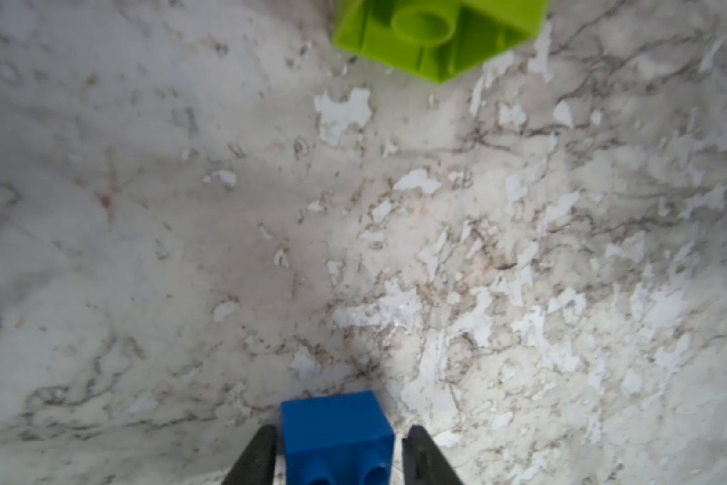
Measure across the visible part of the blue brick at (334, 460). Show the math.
Real size ~ 3.0 cm
Edges: (286, 463), (391, 458)
Size in the image = sqrt((391 - 286)**2 + (463 - 458)**2) = 105 px
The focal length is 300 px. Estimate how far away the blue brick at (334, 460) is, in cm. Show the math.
Distance = focal length * real size / size in the image = 300 * 3.0 / 105 = 8.6 cm
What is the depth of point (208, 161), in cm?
7.2
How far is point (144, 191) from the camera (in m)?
0.070
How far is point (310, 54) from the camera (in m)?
0.072
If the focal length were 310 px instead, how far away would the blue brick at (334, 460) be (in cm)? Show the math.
Distance = focal length * real size / size in the image = 310 * 3.0 / 105 = 8.9 cm
